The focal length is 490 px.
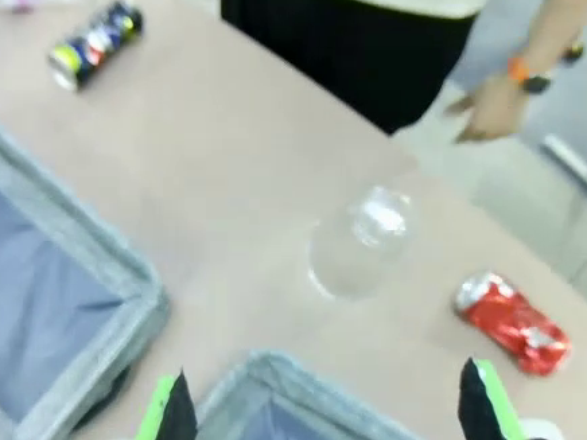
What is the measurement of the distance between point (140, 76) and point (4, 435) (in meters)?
0.391

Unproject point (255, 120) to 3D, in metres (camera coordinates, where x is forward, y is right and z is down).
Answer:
(0.518, -0.041, -0.106)

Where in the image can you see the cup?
(356,241)

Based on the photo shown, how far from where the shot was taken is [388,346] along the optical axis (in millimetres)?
449

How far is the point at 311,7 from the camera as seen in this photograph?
1.832 ft

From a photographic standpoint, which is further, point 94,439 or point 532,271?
point 532,271

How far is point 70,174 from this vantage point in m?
0.458

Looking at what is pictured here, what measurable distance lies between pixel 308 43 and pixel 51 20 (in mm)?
330

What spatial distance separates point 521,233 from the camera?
1.623 m

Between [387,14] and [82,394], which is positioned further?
[387,14]

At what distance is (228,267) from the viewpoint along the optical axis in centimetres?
45.2

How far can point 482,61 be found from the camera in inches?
65.82

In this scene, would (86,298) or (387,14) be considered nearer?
(86,298)

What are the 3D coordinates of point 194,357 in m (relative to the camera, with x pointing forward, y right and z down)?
(0.415, -0.088, 0.119)

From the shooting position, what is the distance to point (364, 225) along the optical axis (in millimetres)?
376

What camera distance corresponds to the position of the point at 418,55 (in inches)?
22.92

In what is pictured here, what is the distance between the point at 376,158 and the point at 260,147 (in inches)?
4.93

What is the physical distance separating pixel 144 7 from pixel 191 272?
0.346 metres
